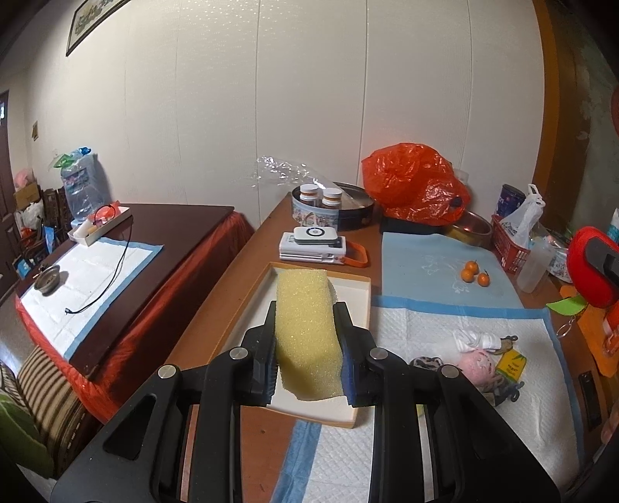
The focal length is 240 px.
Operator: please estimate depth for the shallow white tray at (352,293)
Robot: 45.9 centimetres
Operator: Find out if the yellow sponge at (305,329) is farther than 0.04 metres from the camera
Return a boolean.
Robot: True
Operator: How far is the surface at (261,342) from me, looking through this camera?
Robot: 8.2 centimetres
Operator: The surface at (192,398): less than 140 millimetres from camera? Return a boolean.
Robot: True
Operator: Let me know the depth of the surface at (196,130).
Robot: 84.3 centimetres
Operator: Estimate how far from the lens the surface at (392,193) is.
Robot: 61.0 centimetres
